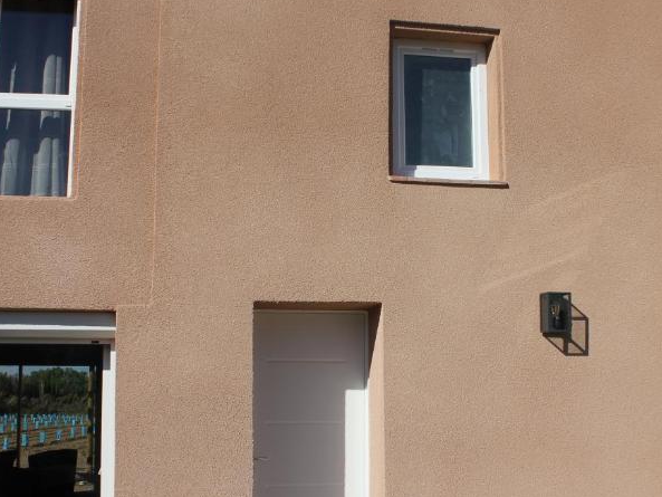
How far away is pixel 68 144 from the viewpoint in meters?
6.92

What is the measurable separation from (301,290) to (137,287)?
116cm

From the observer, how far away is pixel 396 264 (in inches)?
268

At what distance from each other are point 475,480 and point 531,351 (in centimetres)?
106

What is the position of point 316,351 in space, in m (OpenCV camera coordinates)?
(-0.11, 0.80, 7.17)

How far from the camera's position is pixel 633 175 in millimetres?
7265

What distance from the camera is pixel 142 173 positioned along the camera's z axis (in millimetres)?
6729

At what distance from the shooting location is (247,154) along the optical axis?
6757mm

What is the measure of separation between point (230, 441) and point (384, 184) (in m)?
2.18

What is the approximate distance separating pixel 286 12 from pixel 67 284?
8.37 ft

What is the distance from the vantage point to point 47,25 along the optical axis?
706 centimetres

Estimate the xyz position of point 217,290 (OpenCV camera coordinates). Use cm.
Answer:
(-81, 30, 659)

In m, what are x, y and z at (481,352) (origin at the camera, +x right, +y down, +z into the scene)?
(1.13, 0.78, 6.83)

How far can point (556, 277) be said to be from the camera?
703cm

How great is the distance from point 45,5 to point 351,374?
3640 mm

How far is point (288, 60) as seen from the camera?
273 inches

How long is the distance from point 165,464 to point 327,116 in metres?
2.76

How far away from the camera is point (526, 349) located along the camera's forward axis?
6.90 m
